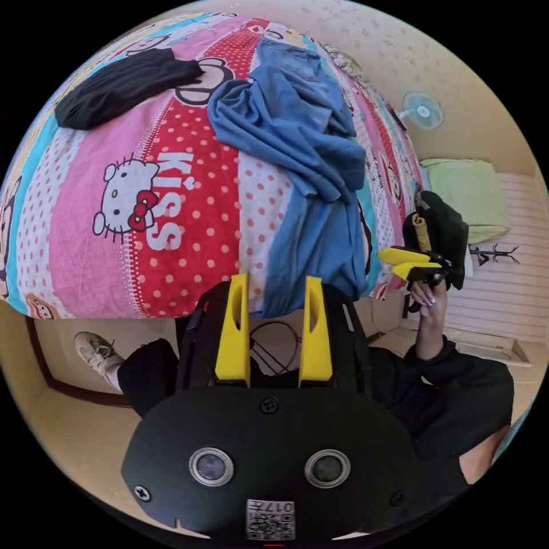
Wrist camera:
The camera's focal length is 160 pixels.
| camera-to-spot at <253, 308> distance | 21.7 cm |
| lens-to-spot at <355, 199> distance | 26.6 cm |
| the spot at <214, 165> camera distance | 15.2 cm |
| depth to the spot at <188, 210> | 14.2 cm |
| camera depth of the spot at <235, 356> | 6.9 cm |
